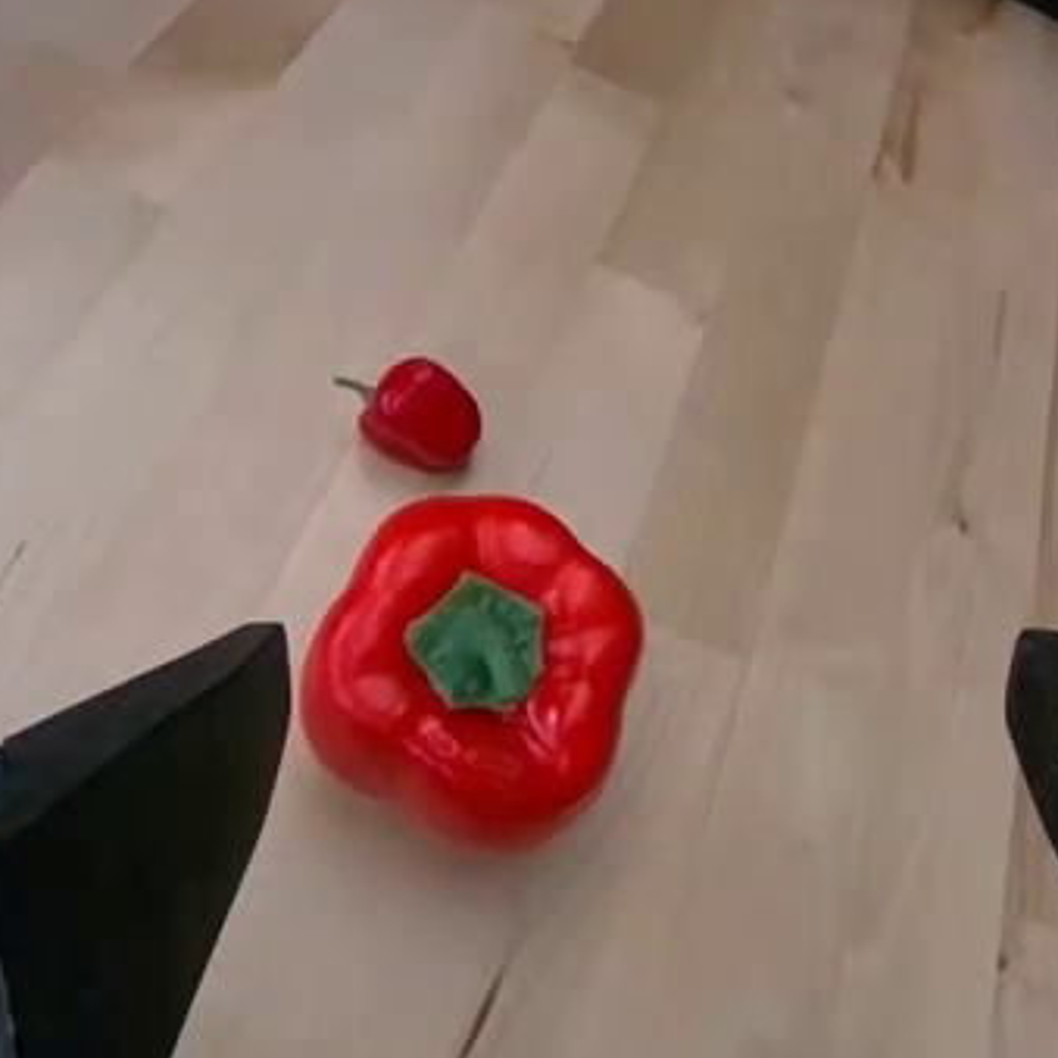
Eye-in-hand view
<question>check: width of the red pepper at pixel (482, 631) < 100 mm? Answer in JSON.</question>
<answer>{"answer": true}</answer>
